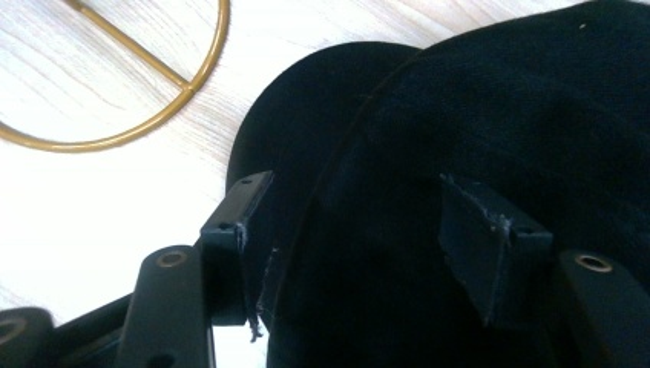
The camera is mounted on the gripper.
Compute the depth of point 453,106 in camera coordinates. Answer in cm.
The depth is 11.7 cm.
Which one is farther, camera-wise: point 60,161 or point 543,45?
Point 60,161 is the farther one.
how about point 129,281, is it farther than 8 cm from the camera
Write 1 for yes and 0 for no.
1
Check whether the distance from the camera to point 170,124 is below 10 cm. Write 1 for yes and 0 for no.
0
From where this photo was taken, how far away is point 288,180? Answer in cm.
Maybe 16.4 cm.
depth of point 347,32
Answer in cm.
The camera is 18.8 cm from point 347,32.
